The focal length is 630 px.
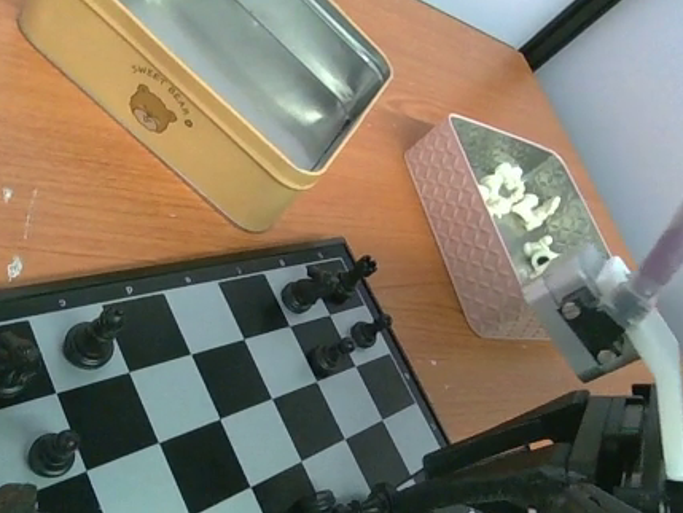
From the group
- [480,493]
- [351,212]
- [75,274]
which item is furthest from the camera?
[351,212]

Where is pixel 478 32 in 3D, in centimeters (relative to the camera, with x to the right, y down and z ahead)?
(16.8, -27.6, 80.5)

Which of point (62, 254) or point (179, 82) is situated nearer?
point (62, 254)

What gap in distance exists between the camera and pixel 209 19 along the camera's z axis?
441 millimetres

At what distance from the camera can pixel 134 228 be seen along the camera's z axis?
309mm

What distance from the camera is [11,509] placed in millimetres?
79

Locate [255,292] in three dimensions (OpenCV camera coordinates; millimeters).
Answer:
(-44, 18, 316)

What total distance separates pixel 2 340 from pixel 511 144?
474mm

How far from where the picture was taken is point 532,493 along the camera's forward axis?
21.7 cm

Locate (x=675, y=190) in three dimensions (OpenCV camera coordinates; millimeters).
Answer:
(402, -78, 789)

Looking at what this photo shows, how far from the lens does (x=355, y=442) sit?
308mm

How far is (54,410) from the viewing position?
22.0cm

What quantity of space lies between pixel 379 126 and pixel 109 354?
342 millimetres

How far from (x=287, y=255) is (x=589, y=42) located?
2.341 feet

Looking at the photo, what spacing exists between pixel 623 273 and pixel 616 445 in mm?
61

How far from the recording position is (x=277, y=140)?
1.376 feet

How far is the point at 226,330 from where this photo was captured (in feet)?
0.957

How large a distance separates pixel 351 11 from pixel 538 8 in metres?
0.380

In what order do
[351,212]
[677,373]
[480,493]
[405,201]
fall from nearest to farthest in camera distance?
1. [677,373]
2. [480,493]
3. [351,212]
4. [405,201]

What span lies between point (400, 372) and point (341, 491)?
0.301 ft

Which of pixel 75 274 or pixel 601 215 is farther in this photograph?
pixel 601 215

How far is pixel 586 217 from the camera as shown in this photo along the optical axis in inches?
22.84

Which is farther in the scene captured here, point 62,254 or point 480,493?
point 62,254
